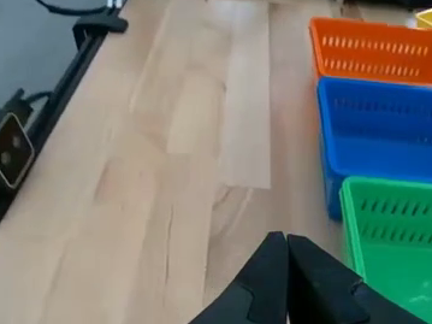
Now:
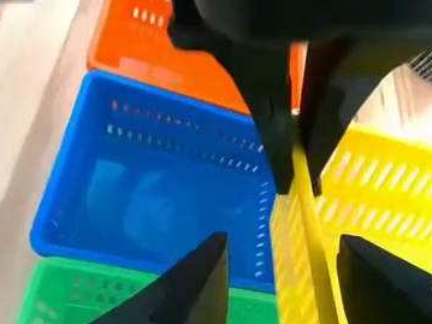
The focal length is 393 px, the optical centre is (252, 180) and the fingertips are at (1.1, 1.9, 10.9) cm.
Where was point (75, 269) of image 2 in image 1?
[369, 183]
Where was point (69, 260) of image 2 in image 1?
[362, 178]
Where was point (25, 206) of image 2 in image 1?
[287, 191]
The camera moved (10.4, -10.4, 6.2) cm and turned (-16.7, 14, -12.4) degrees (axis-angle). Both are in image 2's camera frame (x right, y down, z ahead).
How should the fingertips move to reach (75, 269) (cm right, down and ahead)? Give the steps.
Same point in image 1: (369, 183)
Lens distortion: small
With the camera's turn undone = (369, 183) rotated by (16.7, -14, 12.4) degrees = (281, 83)
Disparity in x = 281 − 75 = 206 px
Pixels from centre = 281 − 252 = 29 px
Depth = (focal length × move right − pixels from centre × move ahead) / disparity = (393 × 10.4 − 29 × 6.2) / 206 = (4087.2 − 179.8) / 206 = 3907.4 / 206 = 19.0 cm
Right of the camera = (x − centre x) × depth / focal length = (75 − 252) × 19.0 / 393 = -8.6 cm
Down from the camera = (y − centre y) × depth / focal length = (269 − 180) × 19.0 / 393 = 4.3 cm
From the fingertips = (right, down, depth) − fingertips = (-8.6, 4.3, 19.0) − (1.1, 1.9, 10.9) = (-9.7, 2.4, 8.1) cm
Would closing now pinch that exact spot? no
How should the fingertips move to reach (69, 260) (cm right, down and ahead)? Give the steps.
Same point in image 1: (362, 178)
Lens distortion: small
With the camera's turn undone = (362, 178) rotated by (16.7, -14, 12.4) degrees = (276, 76)
Disparity in x = 276 − 69 = 207 px
Pixels from centre = 276 − 252 = 24 px
Depth = (focal length × move right − pixels from centre × move ahead) / disparity = (393 × 10.4 − 24 × 6.2) / 207 = (4087.2 − 148.8) / 207 = 3938.4 / 207 = 19.0 cm
Right of the camera = (x − centre x) × depth / focal length = (69 − 252) × 19.0 / 393 = -8.8 cm
Down from the camera = (y − centre y) × depth / focal length = (260 − 180) × 19.0 / 393 = 3.9 cm
From the fingertips = (right, down, depth) − fingertips = (-8.8, 3.9, 19.0) − (1.1, 1.9, 10.9) = (-9.9, 2.0, 8.1) cm
Would closing now pinch that exact spot? no
